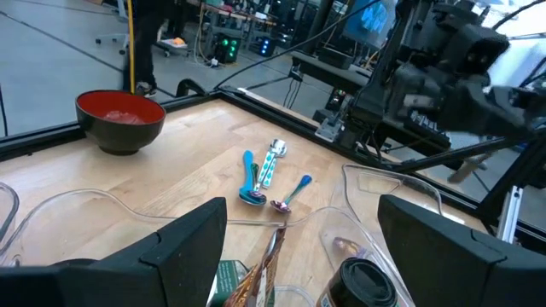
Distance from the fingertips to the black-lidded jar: 124 millimeters.
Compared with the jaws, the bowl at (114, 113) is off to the left.
